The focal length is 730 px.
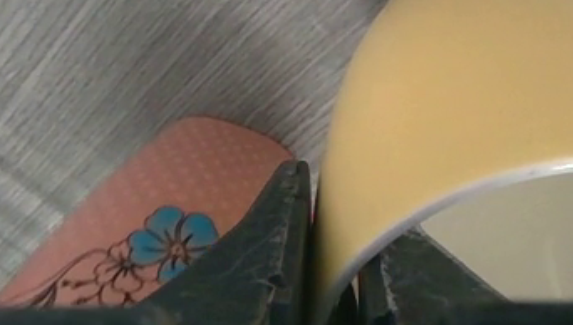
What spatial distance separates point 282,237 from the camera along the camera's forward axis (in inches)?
4.10

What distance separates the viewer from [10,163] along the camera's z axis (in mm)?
284

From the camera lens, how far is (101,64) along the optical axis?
243 millimetres

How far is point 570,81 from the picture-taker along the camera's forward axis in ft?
0.33

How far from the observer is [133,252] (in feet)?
0.60

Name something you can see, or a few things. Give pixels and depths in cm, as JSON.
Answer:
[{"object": "salmon mug", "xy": [151, 245], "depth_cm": 18.4}, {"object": "yellow mug", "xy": [520, 101], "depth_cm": 9.8}]

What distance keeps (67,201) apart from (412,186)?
8.62 inches

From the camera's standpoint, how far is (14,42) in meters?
0.24

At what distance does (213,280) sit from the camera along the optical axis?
0.09 metres

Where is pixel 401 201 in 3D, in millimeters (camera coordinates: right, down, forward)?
(15, 5, 97)

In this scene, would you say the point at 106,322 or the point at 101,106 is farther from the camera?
the point at 101,106

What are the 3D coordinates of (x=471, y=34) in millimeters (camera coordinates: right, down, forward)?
(31, -22, 120)

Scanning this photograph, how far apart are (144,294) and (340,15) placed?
94 millimetres

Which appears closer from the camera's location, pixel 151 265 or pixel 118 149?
pixel 151 265

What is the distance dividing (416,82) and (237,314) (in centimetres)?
5.4

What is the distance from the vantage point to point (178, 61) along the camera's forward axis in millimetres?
234

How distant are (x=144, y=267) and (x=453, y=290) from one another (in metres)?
0.11

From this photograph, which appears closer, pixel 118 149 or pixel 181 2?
pixel 181 2
